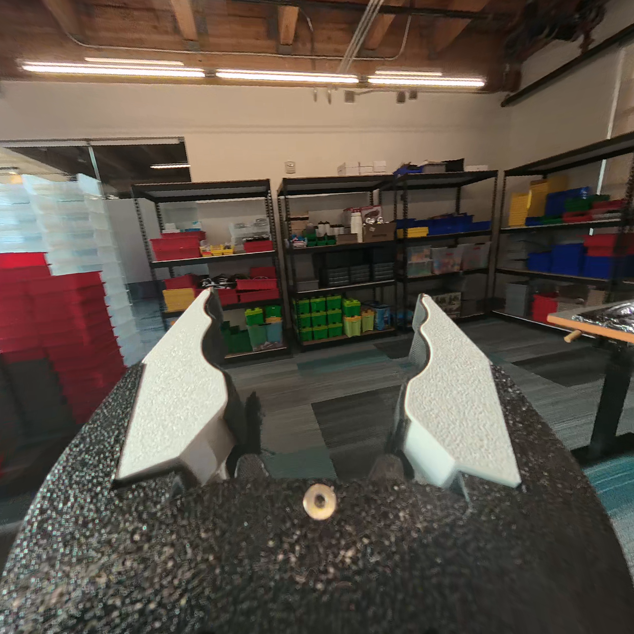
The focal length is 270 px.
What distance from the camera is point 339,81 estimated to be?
7.186 feet

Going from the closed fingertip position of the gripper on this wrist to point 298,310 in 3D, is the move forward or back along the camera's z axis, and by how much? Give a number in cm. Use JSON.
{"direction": "forward", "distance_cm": 278.4}

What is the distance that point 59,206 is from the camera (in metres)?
2.545

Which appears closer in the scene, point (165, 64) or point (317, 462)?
point (317, 462)

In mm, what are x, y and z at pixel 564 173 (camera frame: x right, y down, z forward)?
(2925, -1692, 3144)

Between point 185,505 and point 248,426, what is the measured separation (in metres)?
1.939

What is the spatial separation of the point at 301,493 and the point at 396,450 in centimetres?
3.8

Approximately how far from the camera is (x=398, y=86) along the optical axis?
3.181m

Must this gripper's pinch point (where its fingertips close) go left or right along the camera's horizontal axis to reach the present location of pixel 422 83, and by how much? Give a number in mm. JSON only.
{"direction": "right", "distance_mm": 923}

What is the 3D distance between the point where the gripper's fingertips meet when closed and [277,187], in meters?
3.431

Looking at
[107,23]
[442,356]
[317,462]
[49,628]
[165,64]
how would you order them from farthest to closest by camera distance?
[107,23] > [165,64] > [317,462] > [442,356] > [49,628]

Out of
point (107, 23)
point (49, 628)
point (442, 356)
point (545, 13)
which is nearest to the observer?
point (49, 628)

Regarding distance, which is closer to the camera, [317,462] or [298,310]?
[317,462]

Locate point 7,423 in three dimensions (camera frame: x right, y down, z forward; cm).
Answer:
(-206.9, 71.3, 177.6)

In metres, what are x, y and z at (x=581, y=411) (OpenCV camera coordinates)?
(1.691, 0.608, 1.704)

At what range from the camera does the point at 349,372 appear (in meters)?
2.500

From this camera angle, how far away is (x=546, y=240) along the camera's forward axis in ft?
10.529

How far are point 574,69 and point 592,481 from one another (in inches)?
163.69

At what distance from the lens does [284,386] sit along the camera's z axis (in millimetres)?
2343

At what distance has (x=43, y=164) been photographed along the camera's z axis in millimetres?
2717

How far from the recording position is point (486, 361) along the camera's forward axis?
87 mm

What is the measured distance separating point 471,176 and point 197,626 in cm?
389.6

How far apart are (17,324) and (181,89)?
2.677m

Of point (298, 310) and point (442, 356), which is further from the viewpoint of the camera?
point (298, 310)

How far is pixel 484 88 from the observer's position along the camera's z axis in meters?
3.424

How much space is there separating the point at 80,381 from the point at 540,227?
175.26 inches

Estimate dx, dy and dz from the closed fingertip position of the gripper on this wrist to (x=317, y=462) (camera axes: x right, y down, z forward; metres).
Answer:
(0.004, 0.837, 1.347)
